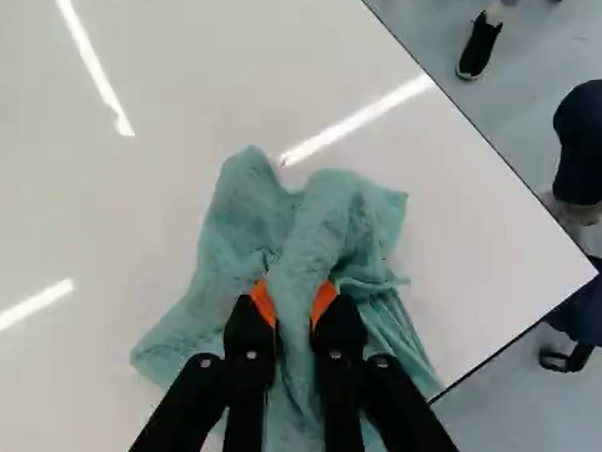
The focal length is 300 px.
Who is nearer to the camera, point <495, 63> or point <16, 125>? Point <16, 125>
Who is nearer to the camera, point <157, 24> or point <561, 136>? Point <157, 24>
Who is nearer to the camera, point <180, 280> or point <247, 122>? Point <180, 280>
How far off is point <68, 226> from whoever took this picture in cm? 22.1 cm
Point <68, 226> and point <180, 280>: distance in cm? 9.9 cm
